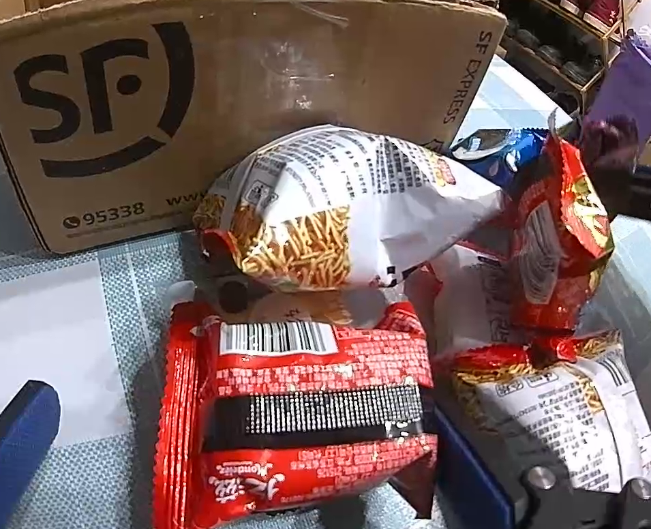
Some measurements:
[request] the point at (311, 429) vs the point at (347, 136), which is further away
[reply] point at (347, 136)
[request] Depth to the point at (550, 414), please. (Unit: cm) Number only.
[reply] 11.0
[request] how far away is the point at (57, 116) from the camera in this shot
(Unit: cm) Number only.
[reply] 10.2
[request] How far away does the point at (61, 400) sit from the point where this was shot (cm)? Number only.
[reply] 11.6
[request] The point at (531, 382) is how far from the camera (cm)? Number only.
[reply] 12.1
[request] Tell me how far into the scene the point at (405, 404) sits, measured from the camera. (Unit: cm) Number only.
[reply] 10.1
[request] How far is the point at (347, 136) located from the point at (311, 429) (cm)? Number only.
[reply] 8.7
